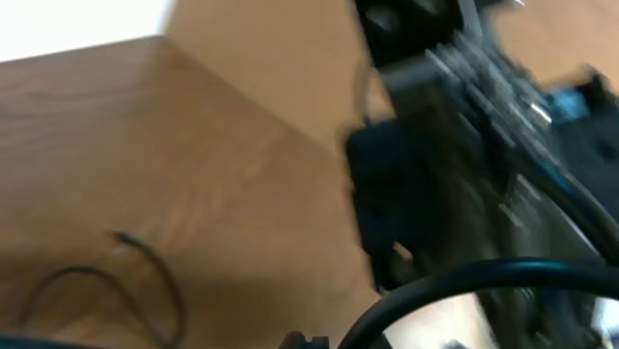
**is the surface at (x=437, y=339) nearer to camera compared to the surface at (x=335, y=187)
Write 1 for yes and 0 for no.**
1

**is the surface at (x=16, y=293) nearer to camera compared to the surface at (x=129, y=226)
Write 1 for yes and 0 for no.**
1

**is the surface at (x=192, y=244) nearer to camera compared to the surface at (x=199, y=23)
Write 1 for yes and 0 for no.**
1

